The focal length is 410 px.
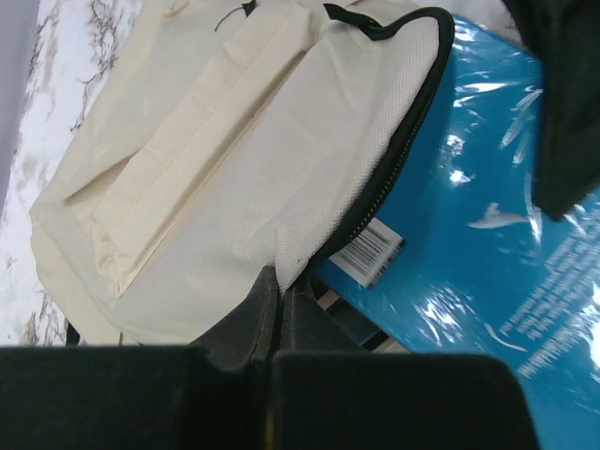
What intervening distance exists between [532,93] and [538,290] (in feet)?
0.292

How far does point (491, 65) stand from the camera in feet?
0.612

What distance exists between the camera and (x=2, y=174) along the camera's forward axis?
1.514ft

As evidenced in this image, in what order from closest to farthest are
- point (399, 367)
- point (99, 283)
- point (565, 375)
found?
point (399, 367) → point (565, 375) → point (99, 283)

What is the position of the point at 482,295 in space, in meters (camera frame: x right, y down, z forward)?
(0.086, 0.033, 0.189)

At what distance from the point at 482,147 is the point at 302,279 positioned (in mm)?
118

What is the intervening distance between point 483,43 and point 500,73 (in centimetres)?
1.7

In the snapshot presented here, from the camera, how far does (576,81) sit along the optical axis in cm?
16.2

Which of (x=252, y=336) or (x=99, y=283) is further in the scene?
(x=99, y=283)

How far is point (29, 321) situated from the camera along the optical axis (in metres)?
0.443

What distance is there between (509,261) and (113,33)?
0.439 metres

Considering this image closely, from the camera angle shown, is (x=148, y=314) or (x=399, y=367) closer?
(x=399, y=367)

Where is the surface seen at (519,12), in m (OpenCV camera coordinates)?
(0.102, -0.099, 0.185)

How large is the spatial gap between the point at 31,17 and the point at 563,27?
21.01 inches

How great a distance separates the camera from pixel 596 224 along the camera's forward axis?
173mm

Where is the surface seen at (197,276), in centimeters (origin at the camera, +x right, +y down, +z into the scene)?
(-5.1, 2.5, 20.0)

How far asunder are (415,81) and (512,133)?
6.6 centimetres

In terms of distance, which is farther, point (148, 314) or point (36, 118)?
point (36, 118)

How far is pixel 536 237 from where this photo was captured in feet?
0.597

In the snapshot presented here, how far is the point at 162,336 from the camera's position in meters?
0.221

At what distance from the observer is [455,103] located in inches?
7.66

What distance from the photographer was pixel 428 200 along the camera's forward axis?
0.199 metres

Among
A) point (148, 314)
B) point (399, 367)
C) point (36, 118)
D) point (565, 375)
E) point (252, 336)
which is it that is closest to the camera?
point (399, 367)
